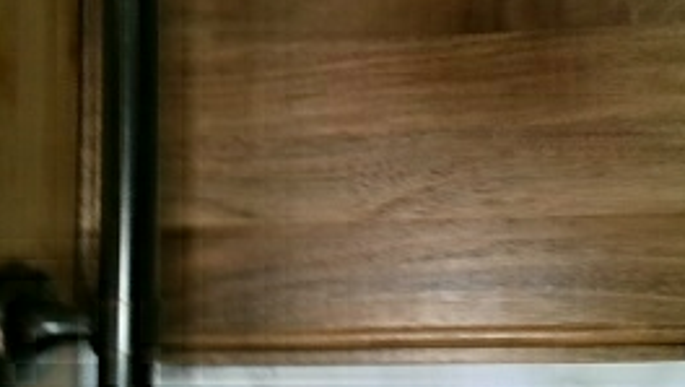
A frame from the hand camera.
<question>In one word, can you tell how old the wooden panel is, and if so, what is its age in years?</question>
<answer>Unknown</answer>
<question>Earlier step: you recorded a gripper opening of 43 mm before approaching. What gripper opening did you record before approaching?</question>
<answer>43 mm</answer>
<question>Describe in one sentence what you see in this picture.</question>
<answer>A blurry close-up shows a brown wooden surface with visible grain, a dark shiny vertical bar on the left, and a pale strip along the bottom.</answer>
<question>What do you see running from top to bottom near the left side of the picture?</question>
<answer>A dark, shiny bar</answer>
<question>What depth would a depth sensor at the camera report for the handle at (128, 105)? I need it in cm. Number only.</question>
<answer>31.4</answer>
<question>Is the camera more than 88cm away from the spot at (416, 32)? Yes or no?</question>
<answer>No</answer>
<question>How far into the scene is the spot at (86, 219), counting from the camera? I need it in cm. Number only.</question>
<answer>38.3</answer>
